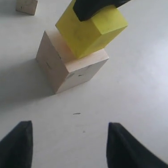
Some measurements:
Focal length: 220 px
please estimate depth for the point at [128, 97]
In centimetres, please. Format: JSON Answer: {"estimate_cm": 43.2}
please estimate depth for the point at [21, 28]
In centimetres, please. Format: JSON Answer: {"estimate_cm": 41.7}
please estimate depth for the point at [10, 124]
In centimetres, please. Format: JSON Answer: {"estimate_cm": 32.9}
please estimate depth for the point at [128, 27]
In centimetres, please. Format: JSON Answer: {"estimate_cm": 52.7}
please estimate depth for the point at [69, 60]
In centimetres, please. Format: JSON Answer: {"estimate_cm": 32.3}
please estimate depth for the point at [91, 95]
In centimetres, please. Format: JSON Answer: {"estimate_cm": 40.4}
